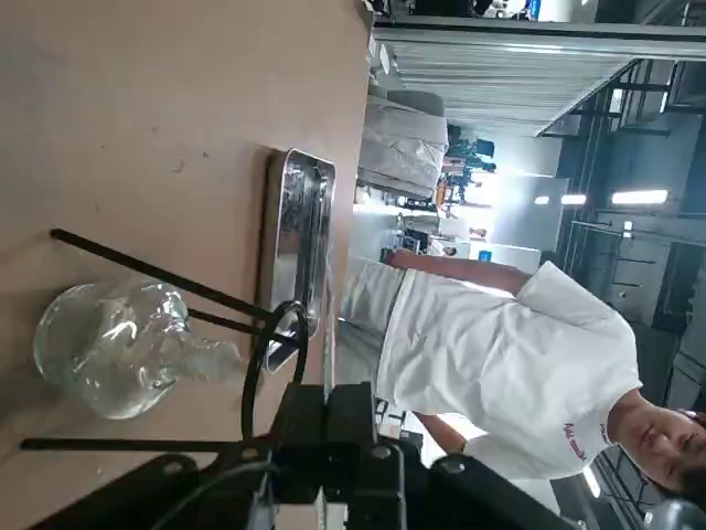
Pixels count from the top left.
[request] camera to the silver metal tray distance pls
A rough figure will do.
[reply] The depth is 56 cm.
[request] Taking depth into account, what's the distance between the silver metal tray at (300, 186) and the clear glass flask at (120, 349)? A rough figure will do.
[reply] 38 cm
